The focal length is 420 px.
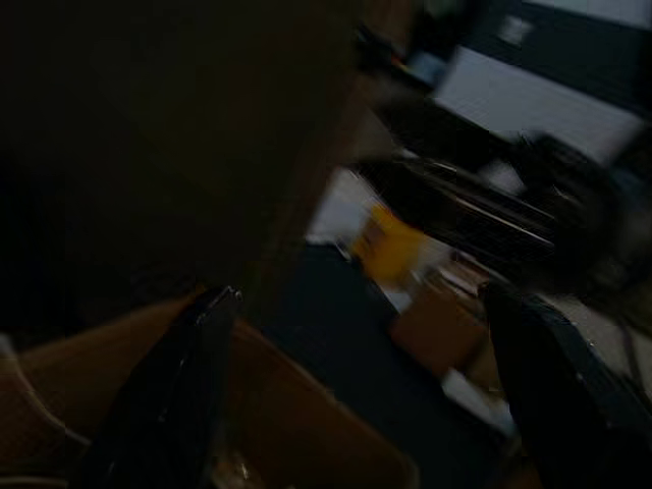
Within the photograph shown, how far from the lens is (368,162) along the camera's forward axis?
138 millimetres

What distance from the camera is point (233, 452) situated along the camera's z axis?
574mm

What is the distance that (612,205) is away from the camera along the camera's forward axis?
14.6cm

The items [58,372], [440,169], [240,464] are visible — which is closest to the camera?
[440,169]

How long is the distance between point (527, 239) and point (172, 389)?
0.377 feet

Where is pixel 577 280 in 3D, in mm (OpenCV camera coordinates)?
(90, 14, 150)

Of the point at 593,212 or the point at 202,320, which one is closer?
the point at 202,320

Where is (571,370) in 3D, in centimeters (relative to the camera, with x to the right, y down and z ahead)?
(4.2, 2.3, 7.1)

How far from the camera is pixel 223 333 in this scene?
0.097 m

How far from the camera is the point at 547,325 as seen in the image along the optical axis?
0.264 ft

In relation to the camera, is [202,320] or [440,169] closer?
[202,320]

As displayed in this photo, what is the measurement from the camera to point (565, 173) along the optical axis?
148 mm

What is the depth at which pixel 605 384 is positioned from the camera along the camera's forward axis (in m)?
0.068

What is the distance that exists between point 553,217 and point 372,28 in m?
0.426

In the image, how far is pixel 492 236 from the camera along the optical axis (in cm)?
13.3

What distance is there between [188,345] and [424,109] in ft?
0.499

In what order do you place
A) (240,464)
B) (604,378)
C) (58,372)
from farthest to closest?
(240,464) → (58,372) → (604,378)

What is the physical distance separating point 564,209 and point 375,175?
69mm

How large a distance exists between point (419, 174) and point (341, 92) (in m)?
0.429

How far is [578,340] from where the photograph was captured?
0.252 feet

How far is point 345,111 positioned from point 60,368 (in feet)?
1.414

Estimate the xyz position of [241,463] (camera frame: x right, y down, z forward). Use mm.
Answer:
(-127, 310, 569)
